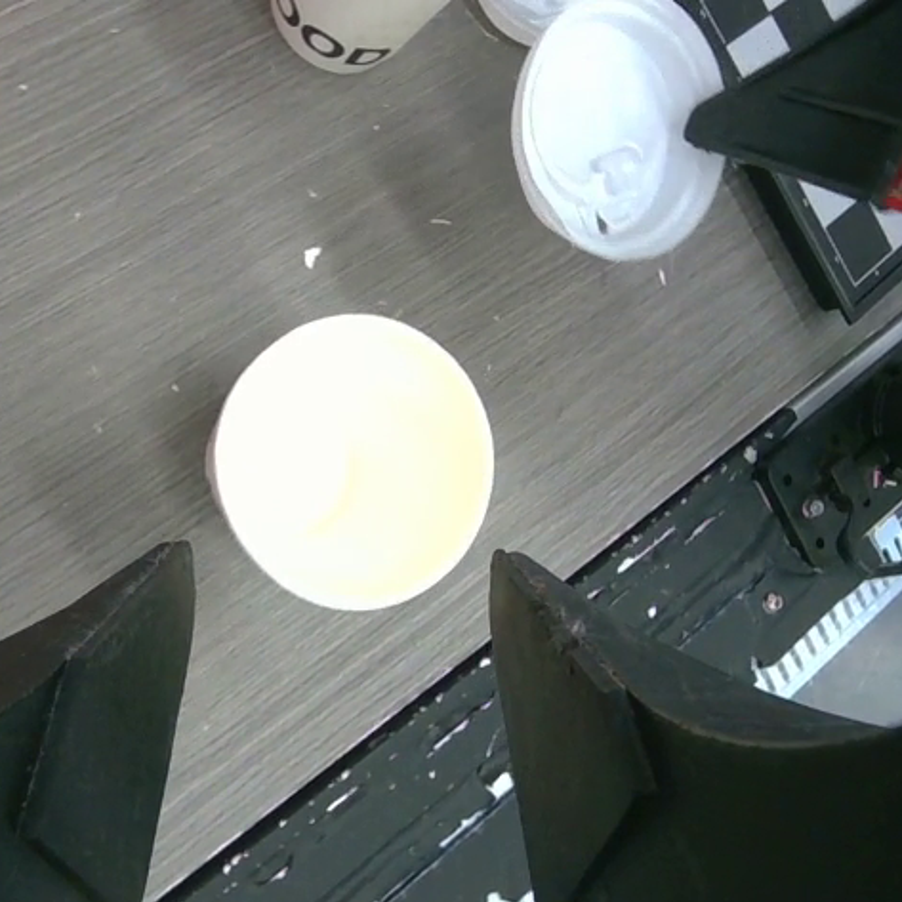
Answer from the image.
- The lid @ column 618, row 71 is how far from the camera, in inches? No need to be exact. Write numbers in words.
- twelve inches
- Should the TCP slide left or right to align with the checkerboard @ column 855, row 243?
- right
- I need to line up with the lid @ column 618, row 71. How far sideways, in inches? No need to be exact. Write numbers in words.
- right by four inches
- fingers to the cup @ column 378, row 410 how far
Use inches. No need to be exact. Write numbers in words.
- six inches
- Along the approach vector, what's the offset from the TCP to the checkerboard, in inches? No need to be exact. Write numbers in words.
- eleven inches
